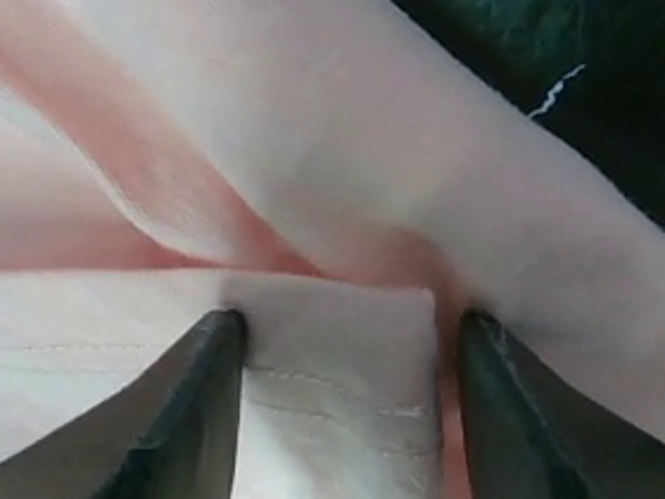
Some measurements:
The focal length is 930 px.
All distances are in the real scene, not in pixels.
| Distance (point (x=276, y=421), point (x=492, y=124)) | 2.6 inches |
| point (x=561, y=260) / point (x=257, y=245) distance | 1.9 inches |
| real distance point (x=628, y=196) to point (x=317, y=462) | 2.7 inches |
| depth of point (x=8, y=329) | 6.8 inches |
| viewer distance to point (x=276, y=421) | 6.4 inches |
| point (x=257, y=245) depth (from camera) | 6.0 inches |
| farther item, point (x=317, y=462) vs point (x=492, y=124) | point (x=317, y=462) |
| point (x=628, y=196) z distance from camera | 5.5 inches |
